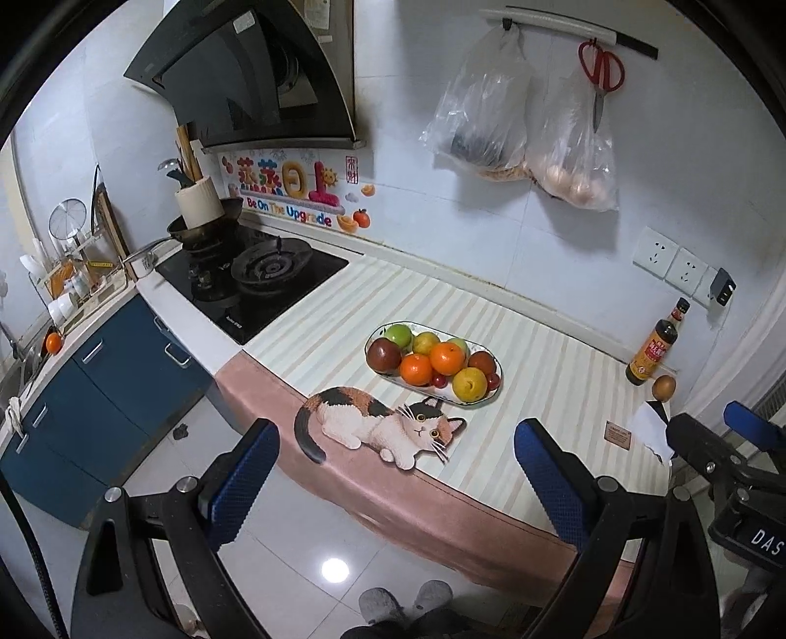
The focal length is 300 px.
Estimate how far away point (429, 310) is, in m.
0.730
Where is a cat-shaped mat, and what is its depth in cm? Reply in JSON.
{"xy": [378, 425], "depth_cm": 51.6}
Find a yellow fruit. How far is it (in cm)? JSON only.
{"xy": [469, 385], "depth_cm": 50.0}
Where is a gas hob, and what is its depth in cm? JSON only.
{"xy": [256, 280], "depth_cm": 75.8}
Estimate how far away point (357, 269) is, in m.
0.846
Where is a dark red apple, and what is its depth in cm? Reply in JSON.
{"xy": [384, 355], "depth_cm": 53.2}
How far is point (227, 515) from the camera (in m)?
0.067
